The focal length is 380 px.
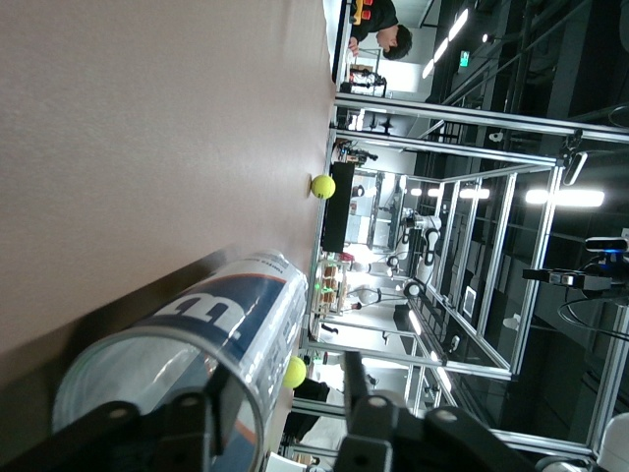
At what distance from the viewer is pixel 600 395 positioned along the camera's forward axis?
1415 mm

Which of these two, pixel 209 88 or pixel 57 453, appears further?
pixel 209 88

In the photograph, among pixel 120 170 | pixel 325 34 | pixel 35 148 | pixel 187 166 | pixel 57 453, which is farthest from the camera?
pixel 325 34

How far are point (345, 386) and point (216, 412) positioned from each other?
45mm

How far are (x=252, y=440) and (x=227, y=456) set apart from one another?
0.012 m

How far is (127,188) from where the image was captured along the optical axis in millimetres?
163

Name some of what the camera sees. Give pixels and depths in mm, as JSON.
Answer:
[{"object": "can", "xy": [227, 315], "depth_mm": 169}]

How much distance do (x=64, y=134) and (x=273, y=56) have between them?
1.036 ft

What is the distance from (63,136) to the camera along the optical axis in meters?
0.123

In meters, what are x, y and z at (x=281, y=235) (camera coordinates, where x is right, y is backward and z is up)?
(-0.059, -0.624, 0.008)

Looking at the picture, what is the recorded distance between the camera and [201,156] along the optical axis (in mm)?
241

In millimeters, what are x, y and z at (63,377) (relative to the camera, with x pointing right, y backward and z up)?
(-93, -138, -50)

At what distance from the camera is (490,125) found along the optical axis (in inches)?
53.17

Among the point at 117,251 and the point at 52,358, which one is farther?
the point at 117,251

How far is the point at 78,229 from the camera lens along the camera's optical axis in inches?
5.35

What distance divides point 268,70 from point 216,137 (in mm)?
159

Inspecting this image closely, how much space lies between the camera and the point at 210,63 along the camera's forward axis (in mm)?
233

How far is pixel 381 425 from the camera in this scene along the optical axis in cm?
10.5
